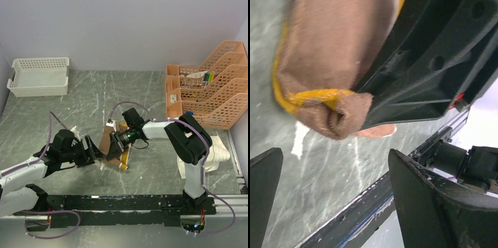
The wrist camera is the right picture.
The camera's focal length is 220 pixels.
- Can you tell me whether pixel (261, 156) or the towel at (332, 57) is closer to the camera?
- Pixel (261, 156)
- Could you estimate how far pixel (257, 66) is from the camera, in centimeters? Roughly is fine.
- Roughly 13 cm
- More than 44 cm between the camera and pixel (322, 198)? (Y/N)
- N
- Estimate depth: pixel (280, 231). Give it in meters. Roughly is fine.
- Roughly 0.20 m
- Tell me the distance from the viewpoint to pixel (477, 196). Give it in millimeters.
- Roughly 77 mm
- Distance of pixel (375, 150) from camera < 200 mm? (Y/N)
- N
